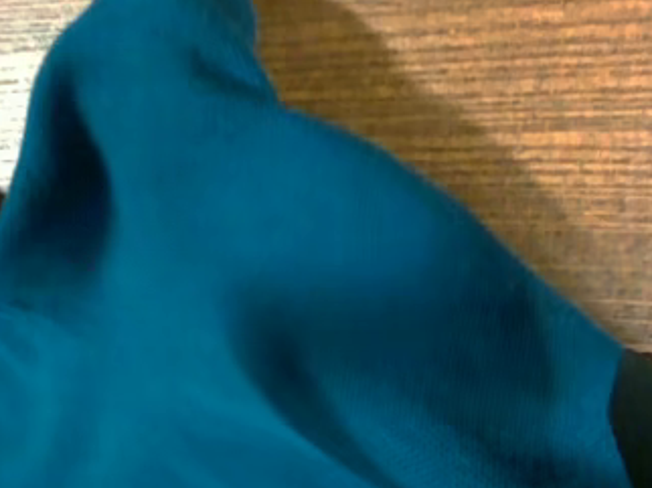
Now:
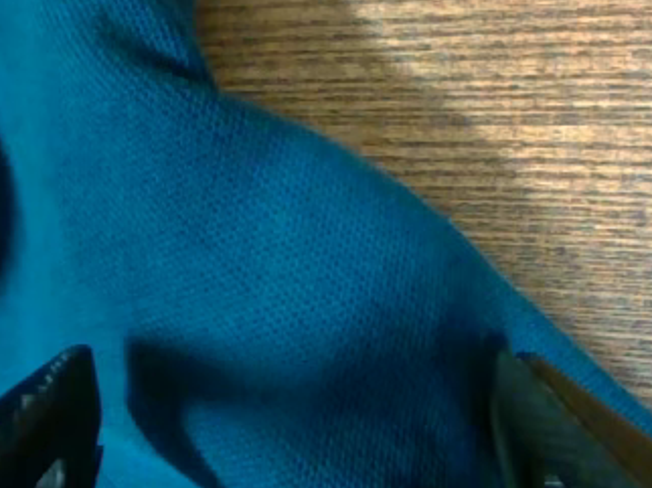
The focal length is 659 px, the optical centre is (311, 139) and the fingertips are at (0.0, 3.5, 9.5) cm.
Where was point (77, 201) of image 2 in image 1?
[172, 201]
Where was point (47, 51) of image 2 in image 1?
[148, 82]
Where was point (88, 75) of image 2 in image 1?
[182, 98]
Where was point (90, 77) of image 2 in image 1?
[183, 100]
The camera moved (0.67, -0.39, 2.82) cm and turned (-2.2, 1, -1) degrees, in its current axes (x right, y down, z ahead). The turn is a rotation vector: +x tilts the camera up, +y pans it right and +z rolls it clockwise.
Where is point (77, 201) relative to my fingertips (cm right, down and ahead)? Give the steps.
In image 1: (172, 201)
Lens distortion: small
Corrected for the turn = (172, 201) rotated by (2.2, -1, 1) degrees = (160, 173)
Shift in x = 160 − 77 = 83 px
Pixels from centre = 160 − 311 = -151 px
Depth = (focal length × move right − pixels from centre × move ahead) ÷ shift = (659 × 0.67 − (-151) × 2.82) ÷ 83 = (441.53 − (-425.82)) ÷ 83 = 867.35 ÷ 83 = 10.5 cm
Right of the camera = (x − centre x) × depth ÷ focal length = (77 − 311) × 10.5 ÷ 659 = -3.7 cm
Down from the camera = (y − centre y) × depth ÷ focal length = (201 − 139) × 10.5 ÷ 659 = 1.0 cm
Offset = (right, down, depth) − fingertips = (-3.7, 1.0, 10.5) − (0.0, 3.5, 9.5) = (-3.7, -2.5, 1.0) cm
Would the fingertips close on that exact spot? no
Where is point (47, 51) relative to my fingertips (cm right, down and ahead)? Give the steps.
In image 1: (148, 82)
Lens distortion: small
Corrected for the turn = (148, 82) rotated by (2.2, -1, 1) degrees = (136, 53)
Shift in x = 136 − 47 = 89 px
Pixels from centre = 136 − 311 = -175 px
Depth = (focal length × move right − pixels from centre × move ahead) ÷ shift = (659 × 0.67 − (-175) × 2.82) ÷ 89 = (441.53 − (-493.5)) ÷ 89 = 935.03 ÷ 89 = 10.5 cm
Right of the camera = (x − centre x) × depth ÷ focal length = (47 − 311) × 10.5 ÷ 659 = -4.2 cm
Down from the camera = (y − centre y) × depth ÷ focal length = (51 − 139) × 10.5 ÷ 659 = -1.4 cm
Offset = (right, down, depth) − fingertips = (-4.2, -1.4, 10.5) − (0.0, 3.5, 9.5) = (-4.2, -4.9, 1.0) cm
Would the fingertips close on that exact spot? no
